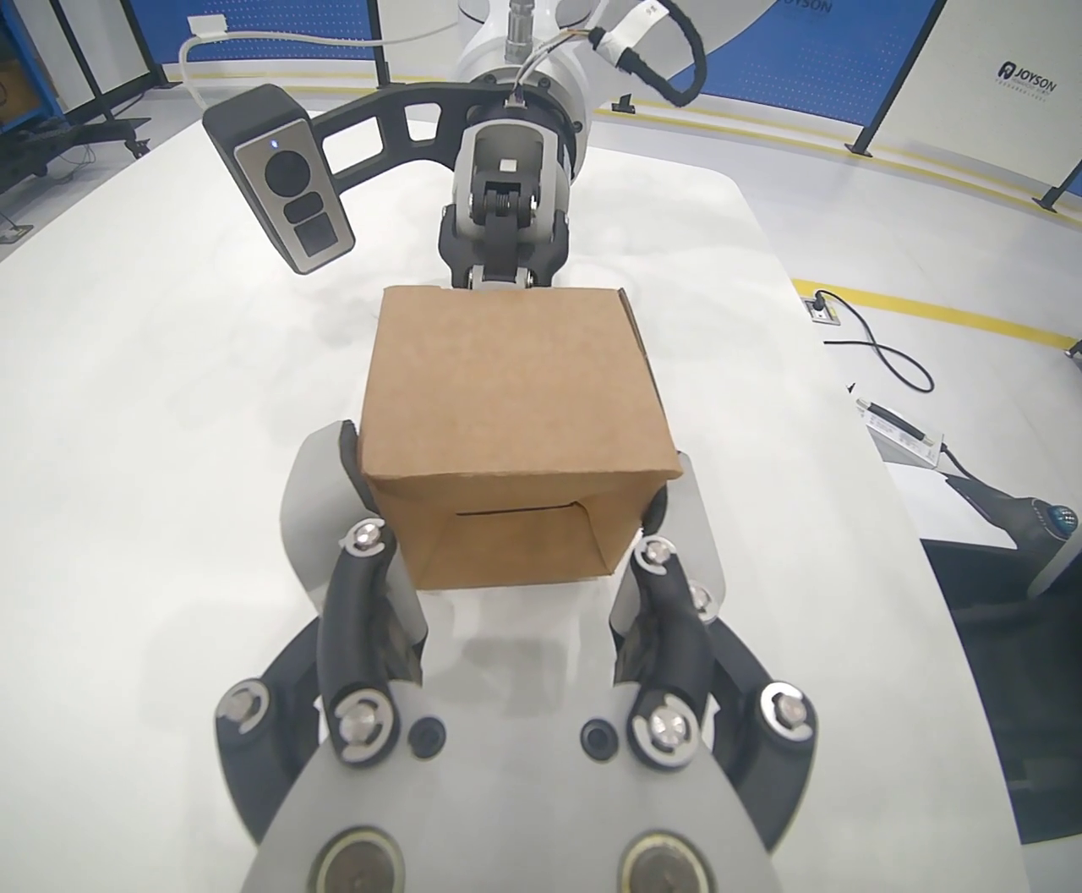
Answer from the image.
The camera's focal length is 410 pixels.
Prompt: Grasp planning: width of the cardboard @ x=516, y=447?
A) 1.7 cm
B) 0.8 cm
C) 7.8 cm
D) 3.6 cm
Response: C) 7.8 cm

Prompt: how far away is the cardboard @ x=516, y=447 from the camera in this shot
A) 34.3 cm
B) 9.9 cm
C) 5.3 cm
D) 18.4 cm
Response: B) 9.9 cm

